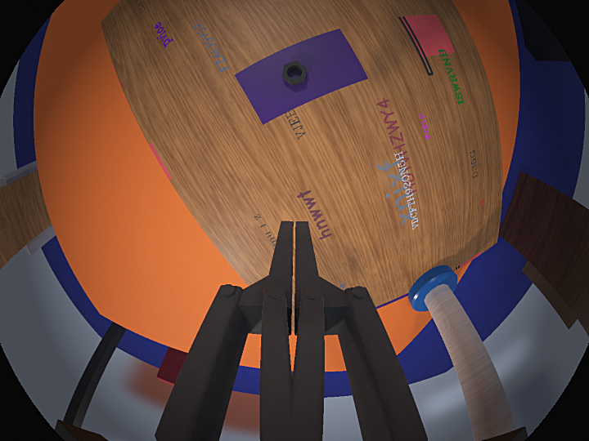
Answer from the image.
1. sideways offset the point at x=388, y=254 vs gripper
1: 12 cm to the left
2: 12 cm to the right
2: 12 cm to the right
2. sideways offset the point at x=270, y=160 vs gripper
1: 2 cm to the right
2: 2 cm to the left
2: 2 cm to the left
3. You're looking through the wrist camera. How would you move to aim straight at the nut?
1: 0 cm to the left / 11 cm down
2: 0 cm to the left / 11 cm up
2: 0 cm to the left / 11 cm up
4. Determine the lateral and vertical displacement of the end effector required to align it with the point at x=317, y=246 in the tool frame.
1: 3 cm to the right / 8 cm down
2: 3 cm to the right / 8 cm up
3: 3 cm to the left / 8 cm up
4: 3 cm to the left / 8 cm down
1: 3 cm to the right / 8 cm down
5. What's the remaining forward stroke to the nut?
1: 9 cm
2: 6 cm
3: 26 cm
4: 16 cm
1: 9 cm
6. Does the TCP fall short of the point at x=317, y=246 after 4 cm along its heading?
1: Yes
2: No
1: Yes
